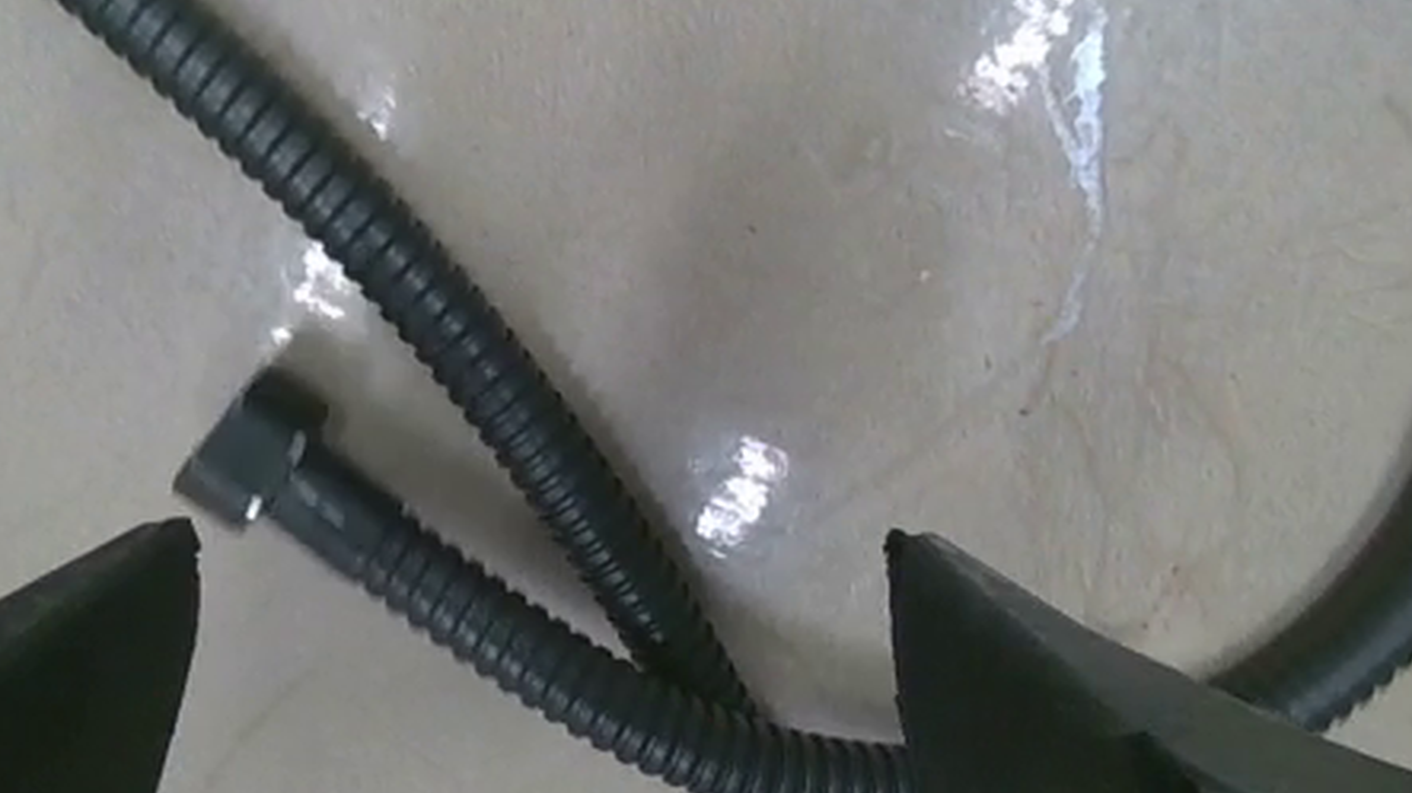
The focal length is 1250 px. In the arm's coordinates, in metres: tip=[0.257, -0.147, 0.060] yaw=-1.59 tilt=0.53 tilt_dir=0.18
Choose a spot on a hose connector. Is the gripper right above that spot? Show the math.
Hose connector: at (247, 453)
Going straight down, the gripper lands at: (577, 436)
Gap right in the picture: about -0.050 m
Gap up in the picture: about -0.004 m
Picture right, in the arm's axes = (cos(yaw), sin(yaw)) = (cos(-1.59), sin(-1.59)) = (-0.019, -1.000)
Picture up, in the arm's axes = (-sin(yaw), cos(yaw)) = (1.000, -0.019)
Move = gap right * picture right + gap up * picture up = -0.050 * (-0.019, -1.000) + (-0.004) * (1.000, -0.019) = (-0.003, 0.050) m
New position = tip + move = (0.257, -0.147) + (-0.003, 0.050) = (0.254, -0.097) m
Distance to move = sqrt((-0.003)^2 + 0.050^2) = 0.050 m
Lined up (within 0.02 m)? 0.050 >= 0.02, so no
